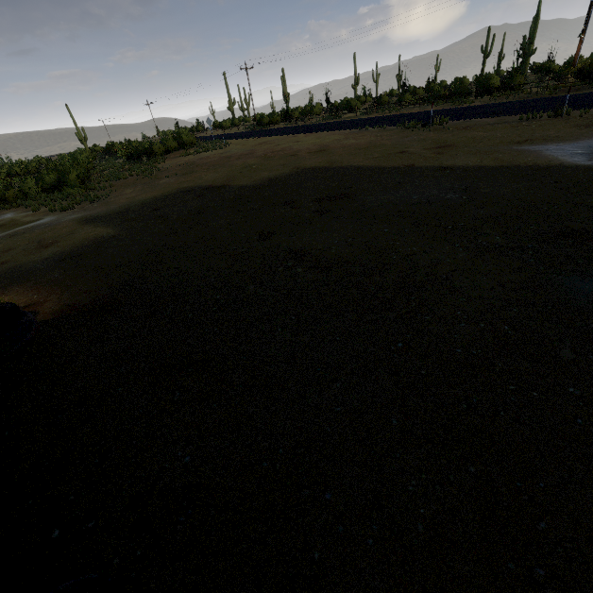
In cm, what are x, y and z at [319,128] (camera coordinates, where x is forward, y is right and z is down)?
(2791, 215, -1549)

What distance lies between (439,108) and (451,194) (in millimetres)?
26254

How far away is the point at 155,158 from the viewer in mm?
28414

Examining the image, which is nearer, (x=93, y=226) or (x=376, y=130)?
(x=93, y=226)

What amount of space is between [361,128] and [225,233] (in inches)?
752

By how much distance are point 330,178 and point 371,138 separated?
29.6 feet

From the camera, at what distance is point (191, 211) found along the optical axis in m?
11.1

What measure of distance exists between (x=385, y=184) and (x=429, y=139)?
7.80 metres

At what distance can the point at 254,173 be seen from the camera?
15453 millimetres

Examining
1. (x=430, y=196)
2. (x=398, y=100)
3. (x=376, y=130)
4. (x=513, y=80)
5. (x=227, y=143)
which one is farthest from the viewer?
(x=398, y=100)

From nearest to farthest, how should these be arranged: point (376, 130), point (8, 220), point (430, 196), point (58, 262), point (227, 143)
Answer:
point (430, 196)
point (58, 262)
point (8, 220)
point (376, 130)
point (227, 143)

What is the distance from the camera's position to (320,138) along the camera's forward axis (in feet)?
73.4

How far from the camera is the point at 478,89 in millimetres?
28141

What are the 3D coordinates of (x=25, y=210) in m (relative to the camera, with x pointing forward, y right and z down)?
(19.02, -17.04, -5.46)

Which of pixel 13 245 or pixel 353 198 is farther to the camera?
pixel 13 245

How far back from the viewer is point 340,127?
85.9 ft

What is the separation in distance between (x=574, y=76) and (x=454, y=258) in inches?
1192

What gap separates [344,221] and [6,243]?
43.0ft

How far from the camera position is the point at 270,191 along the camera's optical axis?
11551 mm

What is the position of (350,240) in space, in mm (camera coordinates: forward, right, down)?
(6419, 1157, -1203)

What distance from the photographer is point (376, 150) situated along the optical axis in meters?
15.0

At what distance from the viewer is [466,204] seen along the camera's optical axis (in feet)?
23.1

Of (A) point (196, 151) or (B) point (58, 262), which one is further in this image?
(A) point (196, 151)
